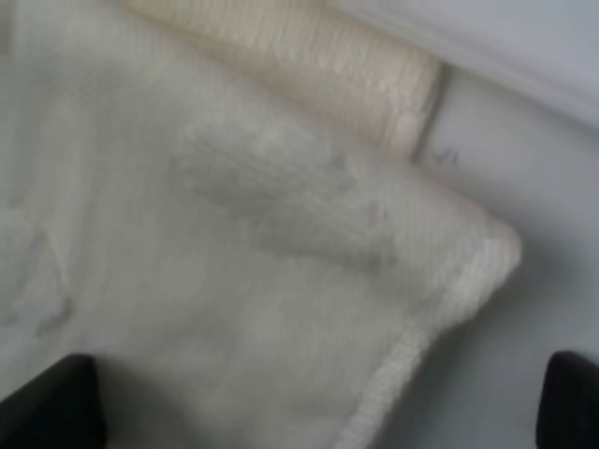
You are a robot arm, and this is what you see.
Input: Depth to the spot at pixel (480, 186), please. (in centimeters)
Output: 11.4 cm
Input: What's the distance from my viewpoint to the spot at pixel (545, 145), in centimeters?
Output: 11.1 cm
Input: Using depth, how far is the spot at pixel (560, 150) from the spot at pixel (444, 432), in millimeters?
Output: 67 mm
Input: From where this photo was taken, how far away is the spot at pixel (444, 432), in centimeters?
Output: 13.0 cm
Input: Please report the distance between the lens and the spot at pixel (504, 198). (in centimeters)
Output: 11.4 cm
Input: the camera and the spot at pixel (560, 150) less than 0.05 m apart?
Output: no
